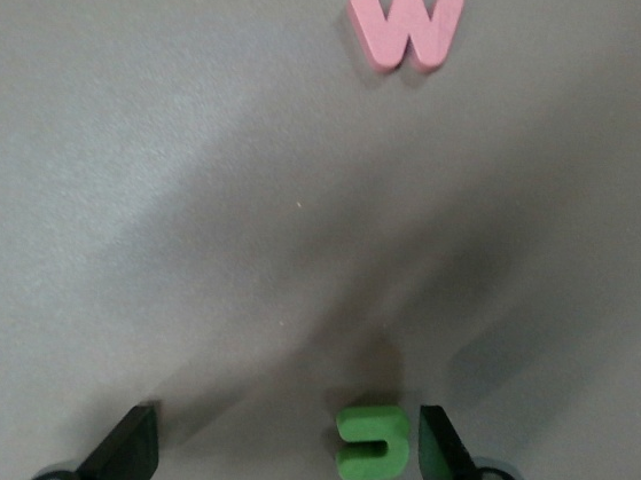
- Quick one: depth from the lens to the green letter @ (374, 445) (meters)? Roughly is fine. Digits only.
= 0.15
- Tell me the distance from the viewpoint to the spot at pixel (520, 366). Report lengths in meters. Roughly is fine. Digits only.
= 0.16
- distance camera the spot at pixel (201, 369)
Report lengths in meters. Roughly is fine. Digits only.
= 0.15
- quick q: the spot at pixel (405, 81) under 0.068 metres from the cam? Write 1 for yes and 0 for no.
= 0
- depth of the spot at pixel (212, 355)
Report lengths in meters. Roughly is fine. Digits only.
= 0.15
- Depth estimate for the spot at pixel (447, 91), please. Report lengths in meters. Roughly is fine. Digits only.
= 0.15
